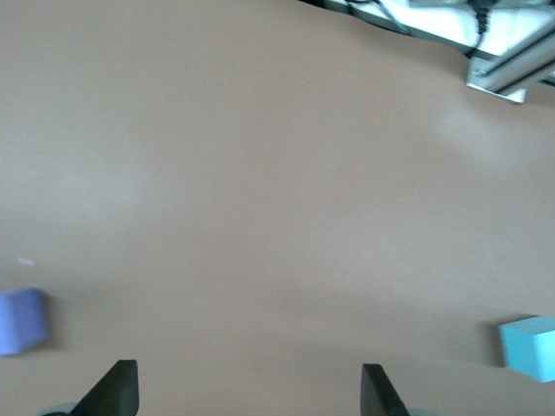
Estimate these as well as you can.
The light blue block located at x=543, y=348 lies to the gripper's right.
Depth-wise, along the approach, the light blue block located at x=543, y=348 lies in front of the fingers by 27.8 cm.
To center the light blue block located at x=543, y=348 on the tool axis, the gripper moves 33.2 cm to the right and 9.4 cm down.
